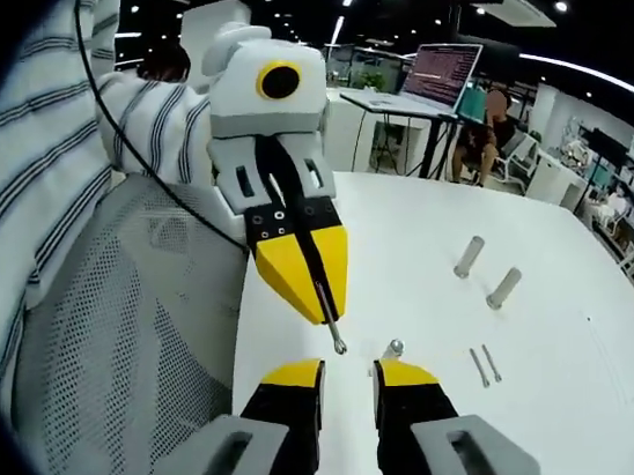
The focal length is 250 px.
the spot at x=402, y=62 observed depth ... 399.6 cm
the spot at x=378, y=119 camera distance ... 171.4 cm
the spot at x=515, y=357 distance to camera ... 19.9 cm
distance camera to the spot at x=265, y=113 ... 13.6 cm
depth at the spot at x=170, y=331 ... 18.9 cm
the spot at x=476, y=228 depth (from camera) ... 41.7 cm
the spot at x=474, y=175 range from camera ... 190.6 cm
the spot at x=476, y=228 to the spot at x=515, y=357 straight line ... 28.5 cm
